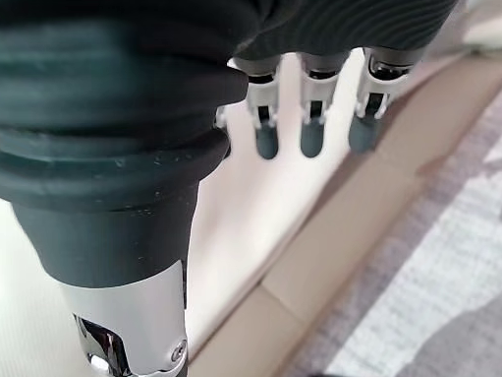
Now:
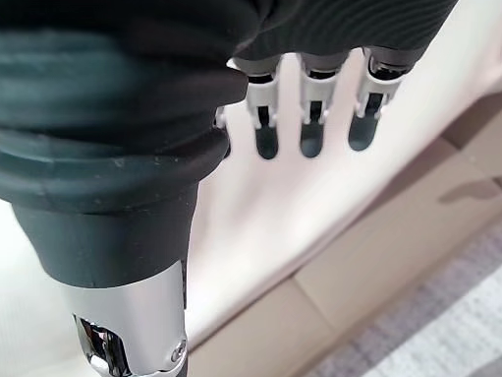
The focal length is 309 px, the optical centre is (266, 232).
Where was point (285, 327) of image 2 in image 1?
[263, 329]
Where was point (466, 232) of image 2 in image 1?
[392, 216]
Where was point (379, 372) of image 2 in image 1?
[347, 350]
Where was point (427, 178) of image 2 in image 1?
[355, 177]
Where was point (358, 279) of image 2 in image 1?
[316, 272]
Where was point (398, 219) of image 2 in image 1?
[338, 215]
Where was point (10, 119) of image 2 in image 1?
on the gripper
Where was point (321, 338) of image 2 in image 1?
[296, 331]
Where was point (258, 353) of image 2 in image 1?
[244, 359]
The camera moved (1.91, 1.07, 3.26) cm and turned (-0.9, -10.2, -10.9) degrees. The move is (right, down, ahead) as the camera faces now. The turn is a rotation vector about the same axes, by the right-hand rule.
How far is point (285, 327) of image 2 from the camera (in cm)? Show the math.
In image 1: (263, 329)
Lens distortion: small
Without the rotation = (263, 329) rotated by (0.9, 10.2, 10.9) degrees = (300, 327)
Parallax in x = 300 - 285 = 15 px
Pixels from centre = 300 - 266 = 34 px
Depth = (focal length * move right - pixels from centre * move ahead) / parallax = (309 * 1.91 - 34 * 3.26) / 15 = (590.19 - 110.84) / 15 = 479.35 / 15 = 32.0 cm
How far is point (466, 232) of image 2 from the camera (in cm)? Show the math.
In image 1: (392, 216)
Lens distortion: small
Without the rotation = (392, 216) rotated by (0.9, 10.2, 10.9) degrees = (463, 241)
Parallax in y = 241 - 232 = 9 px, too small to triangulate
Depth: about 33.7 cm
